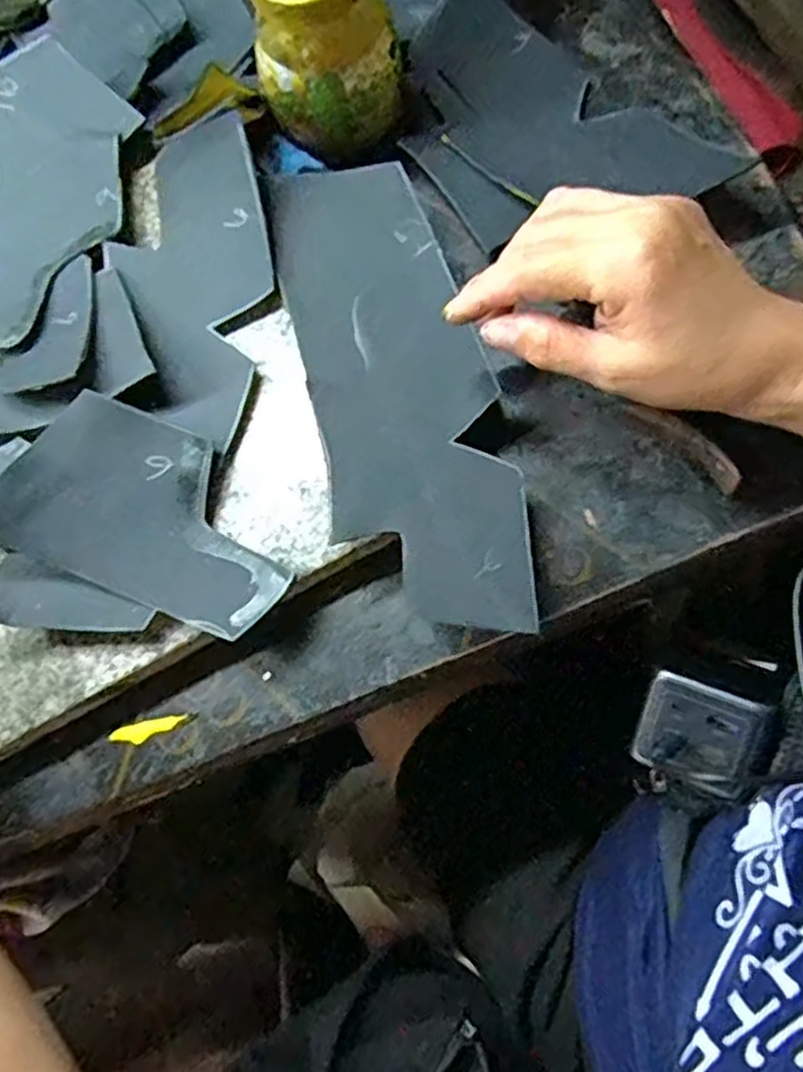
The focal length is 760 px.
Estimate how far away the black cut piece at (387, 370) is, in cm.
34.7
